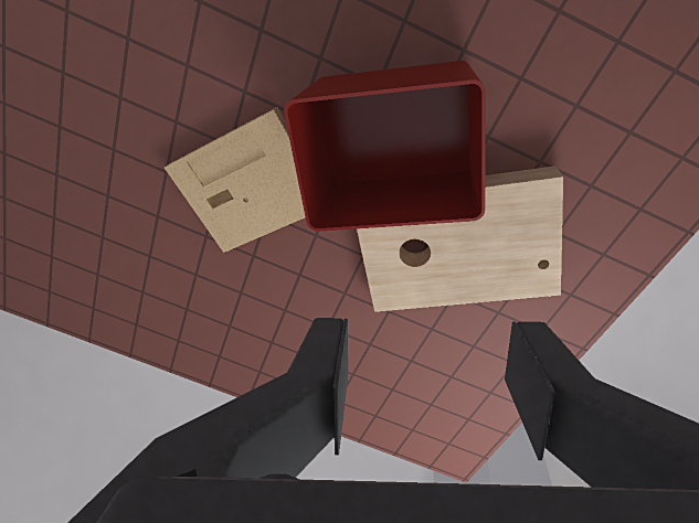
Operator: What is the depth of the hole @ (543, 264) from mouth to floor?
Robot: 1.2 cm.
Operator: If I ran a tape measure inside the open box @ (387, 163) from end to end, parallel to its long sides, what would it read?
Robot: 13.8 cm.
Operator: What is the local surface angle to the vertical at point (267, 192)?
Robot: 90 deg.
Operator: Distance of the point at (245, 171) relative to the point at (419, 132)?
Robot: 17.7 cm.
